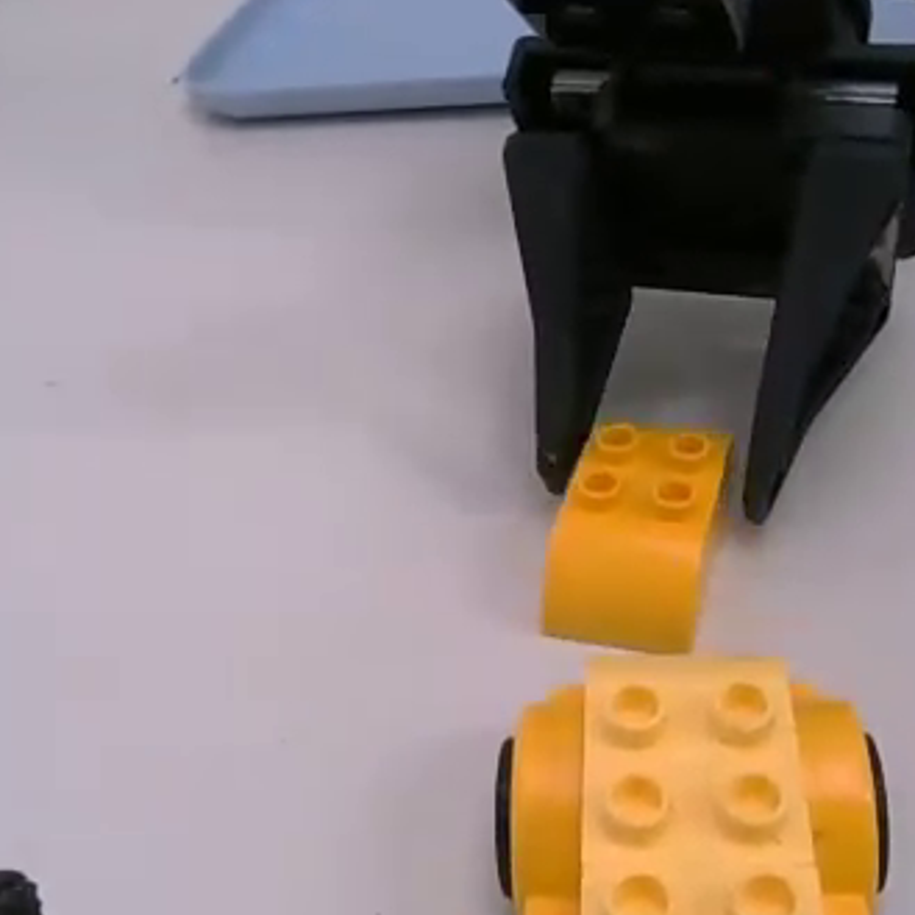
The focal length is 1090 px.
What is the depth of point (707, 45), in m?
0.228
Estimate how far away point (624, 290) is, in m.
0.282
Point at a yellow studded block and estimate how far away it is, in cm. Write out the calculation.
Position in the image: (629, 552)
Edges: (558, 522), (709, 547)
Apparent size = sqrt((709 - 558)^2 + (547 - 522)^2) = 153 px
Actual size ≈ 3.2 cm
Depth = focal length * actual size / apparent size = 1090 * 3.2 / 153 = 22.8 cm
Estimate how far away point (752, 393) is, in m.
0.292
